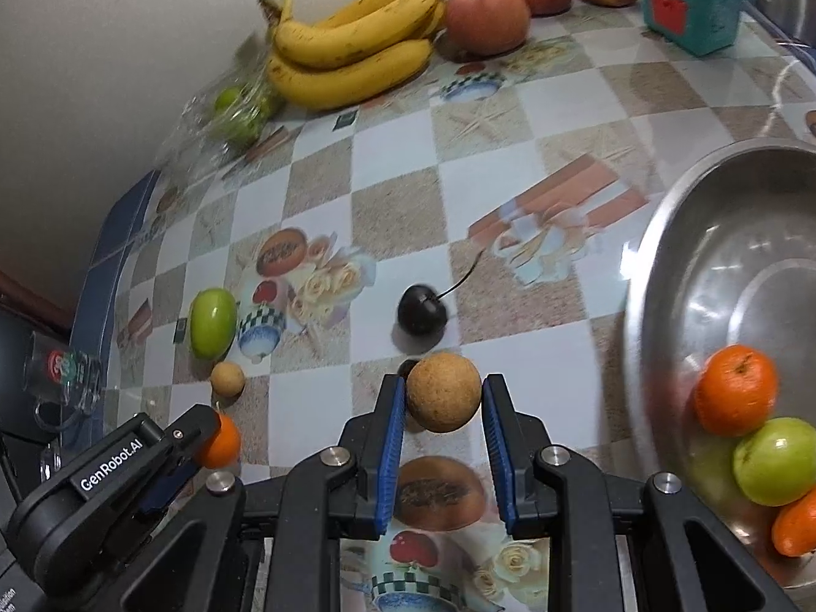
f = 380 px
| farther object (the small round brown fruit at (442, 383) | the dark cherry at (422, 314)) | the dark cherry |
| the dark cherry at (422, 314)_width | 2.4cm |
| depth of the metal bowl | 15.0cm |
